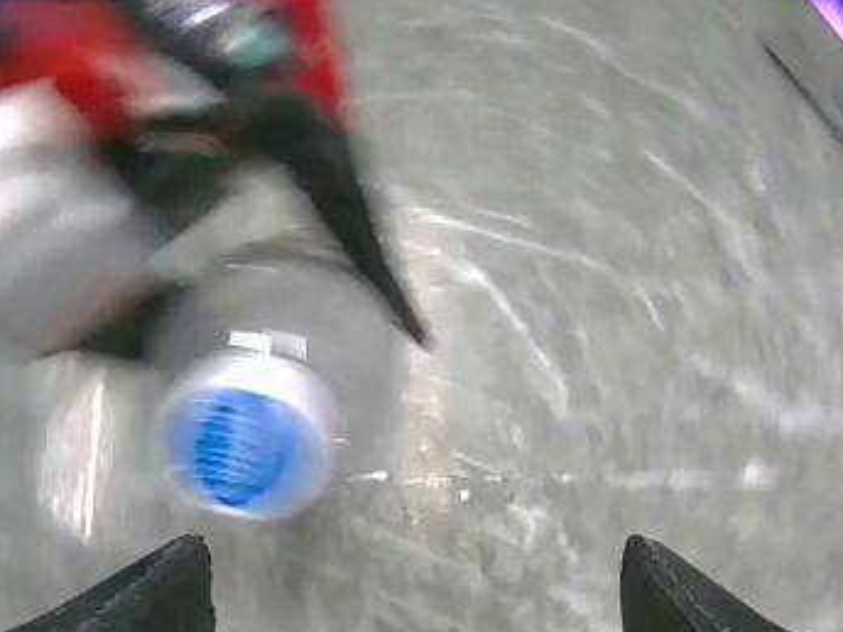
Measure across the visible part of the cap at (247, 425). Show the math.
Physical size: about 3.5 cm
Edge pixels: (237, 515), (256, 352)
Apparent size = sqrt((256 - 237)^2 + (515 - 352)^2) = 164 px
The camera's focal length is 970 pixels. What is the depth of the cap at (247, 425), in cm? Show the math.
Distance = focal length * physical size / apparent size = 970 * 3.5 / 164 = 20.7 cm
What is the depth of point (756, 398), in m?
0.537
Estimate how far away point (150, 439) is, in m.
0.487
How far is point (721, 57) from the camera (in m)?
0.582
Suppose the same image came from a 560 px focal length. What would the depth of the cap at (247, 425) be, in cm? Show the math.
Distance = focal length * physical size / apparent size = 560 * 3.5 / 164 = 12.0 cm
